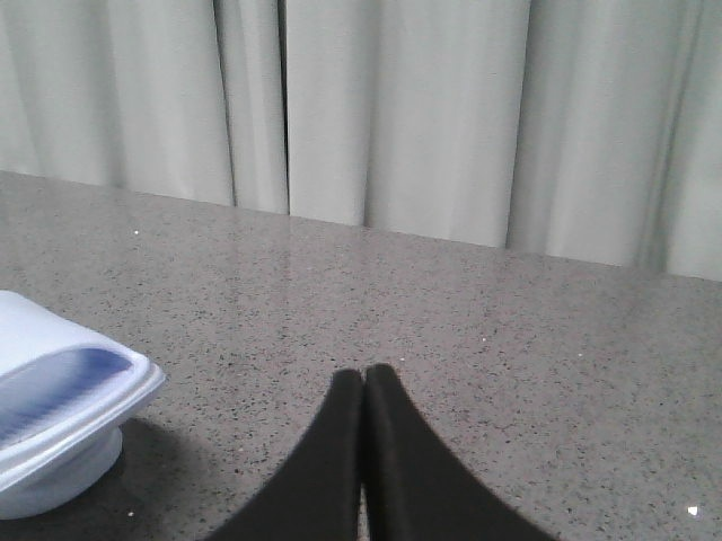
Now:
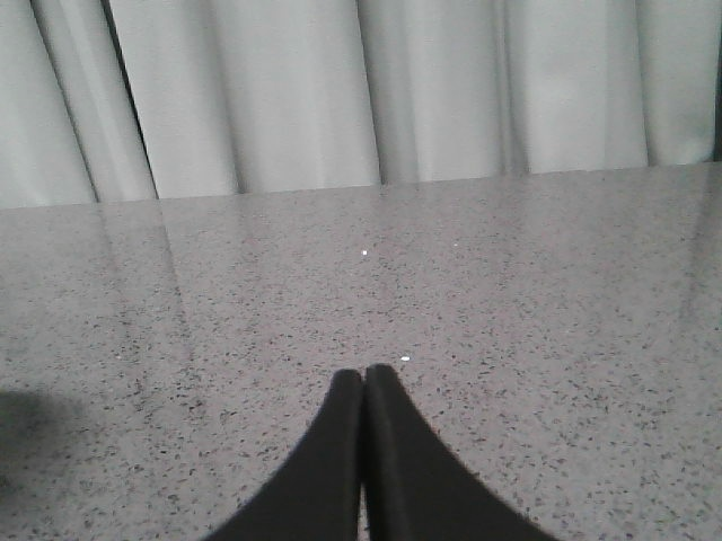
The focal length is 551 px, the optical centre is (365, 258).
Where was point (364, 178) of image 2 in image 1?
[489, 239]
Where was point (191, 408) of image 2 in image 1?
hidden
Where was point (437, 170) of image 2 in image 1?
[566, 247]
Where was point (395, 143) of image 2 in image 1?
[529, 212]
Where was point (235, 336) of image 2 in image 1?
hidden
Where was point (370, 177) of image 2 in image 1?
[495, 239]
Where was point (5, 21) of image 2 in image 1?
[190, 28]
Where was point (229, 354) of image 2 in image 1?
hidden
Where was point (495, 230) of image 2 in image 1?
[624, 346]
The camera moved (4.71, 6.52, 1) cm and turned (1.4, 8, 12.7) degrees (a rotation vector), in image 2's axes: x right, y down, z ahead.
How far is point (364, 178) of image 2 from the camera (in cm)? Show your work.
In image 1: (489, 239)
Lens distortion: small
With the camera's turn undone = (489, 239) rotated by (-1.4, -8, -12.7) degrees = (405, 235)
Parallax in y = 235 - 178 = 57 px
Pixels from centre = 235 - 258 = -23 px
Depth = (focal length * move down - pixels from centre * move ahead) / parallax = (551 * 6.52 - (-23) * 1) / 57 = (3592.52 - (-23)) / 57 = 3615.52 / 57 = 63.4 cm
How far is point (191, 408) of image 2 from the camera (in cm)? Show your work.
In image 1: hidden, so can't triangulate
Estimated depth: about 27.3 cm
